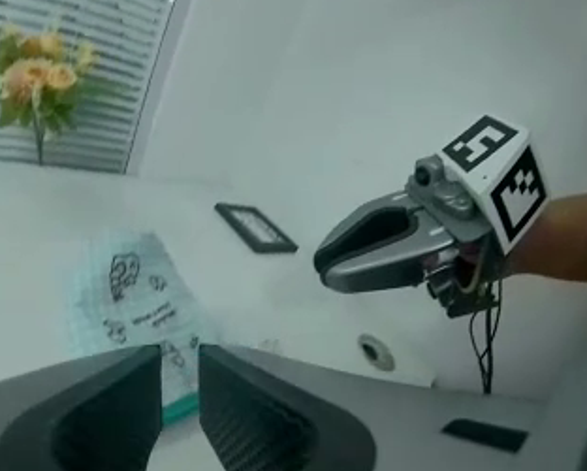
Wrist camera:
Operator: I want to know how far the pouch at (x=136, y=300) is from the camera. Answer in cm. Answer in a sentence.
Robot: From the lens, the pouch at (x=136, y=300) is about 23.6 cm away.
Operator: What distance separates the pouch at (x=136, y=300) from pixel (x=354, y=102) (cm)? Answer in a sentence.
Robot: The segment joining the pouch at (x=136, y=300) and pixel (x=354, y=102) has a length of 54.1 cm.
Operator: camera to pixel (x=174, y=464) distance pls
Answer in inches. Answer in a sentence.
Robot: The depth of pixel (x=174, y=464) is 6.8 in.
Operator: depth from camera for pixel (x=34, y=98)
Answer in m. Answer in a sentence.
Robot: The range from the camera to pixel (x=34, y=98) is 0.237 m.
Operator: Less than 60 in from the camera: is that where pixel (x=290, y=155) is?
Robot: Yep.
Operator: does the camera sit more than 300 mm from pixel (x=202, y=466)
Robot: Nope.
